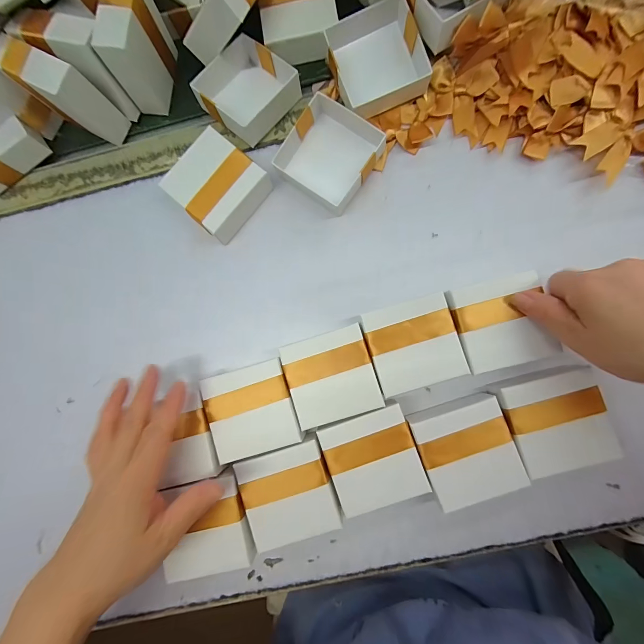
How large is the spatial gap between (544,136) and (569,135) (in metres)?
0.021

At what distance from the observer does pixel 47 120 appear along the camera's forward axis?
305 mm

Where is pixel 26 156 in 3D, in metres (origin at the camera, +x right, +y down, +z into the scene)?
(-0.280, -0.157, 0.297)

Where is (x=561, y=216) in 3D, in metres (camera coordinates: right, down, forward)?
(0.208, -0.092, 0.273)

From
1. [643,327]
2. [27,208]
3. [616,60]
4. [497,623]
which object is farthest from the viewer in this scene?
[27,208]

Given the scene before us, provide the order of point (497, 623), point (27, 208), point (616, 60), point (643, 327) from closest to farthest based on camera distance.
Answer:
point (643, 327) → point (497, 623) → point (616, 60) → point (27, 208)

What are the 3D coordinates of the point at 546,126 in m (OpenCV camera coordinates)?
(0.185, -0.161, 0.258)

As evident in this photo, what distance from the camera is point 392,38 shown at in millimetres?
275

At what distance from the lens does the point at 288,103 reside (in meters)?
0.288

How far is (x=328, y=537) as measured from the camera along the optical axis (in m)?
0.267

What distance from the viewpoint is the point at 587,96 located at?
0.249m

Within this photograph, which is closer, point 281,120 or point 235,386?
point 235,386

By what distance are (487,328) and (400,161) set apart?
167mm

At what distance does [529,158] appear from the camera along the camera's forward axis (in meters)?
0.272

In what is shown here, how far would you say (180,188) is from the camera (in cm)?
27.0

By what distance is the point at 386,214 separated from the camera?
28.4 cm

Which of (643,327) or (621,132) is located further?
(621,132)

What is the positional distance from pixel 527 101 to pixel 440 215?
11.0 centimetres

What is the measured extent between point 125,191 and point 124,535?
288 millimetres

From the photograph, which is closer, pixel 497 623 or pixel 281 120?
pixel 497 623

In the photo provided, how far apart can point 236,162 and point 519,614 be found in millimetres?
408

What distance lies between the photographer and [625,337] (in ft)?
0.603
